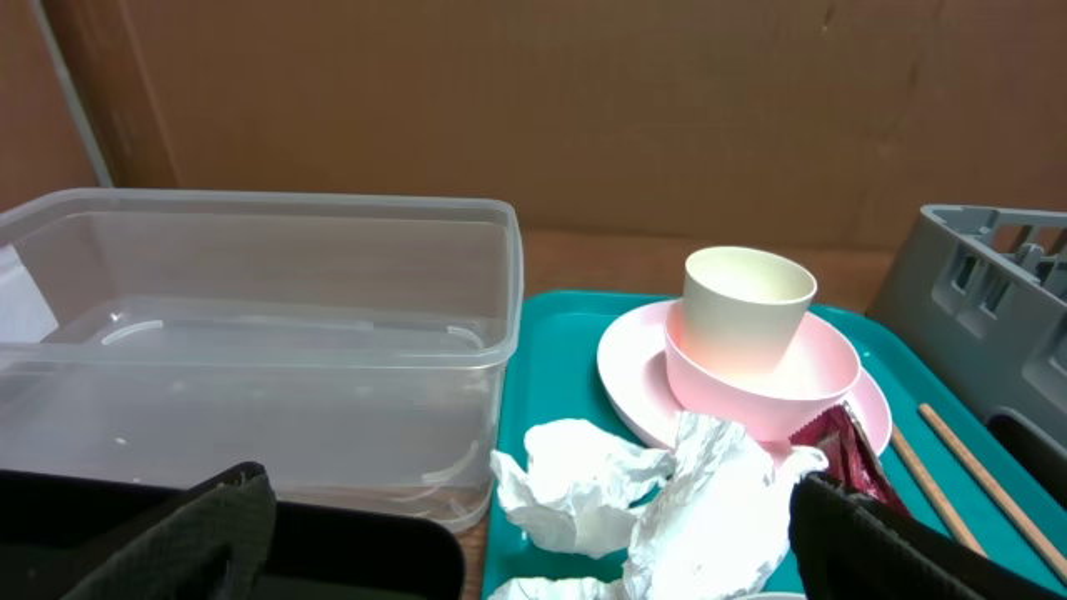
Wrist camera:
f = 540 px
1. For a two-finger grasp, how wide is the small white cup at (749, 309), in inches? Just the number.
2.6
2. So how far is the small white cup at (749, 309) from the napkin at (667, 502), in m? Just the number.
0.141
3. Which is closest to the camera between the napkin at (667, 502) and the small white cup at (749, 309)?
napkin
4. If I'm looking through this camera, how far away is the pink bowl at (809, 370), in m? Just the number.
0.352
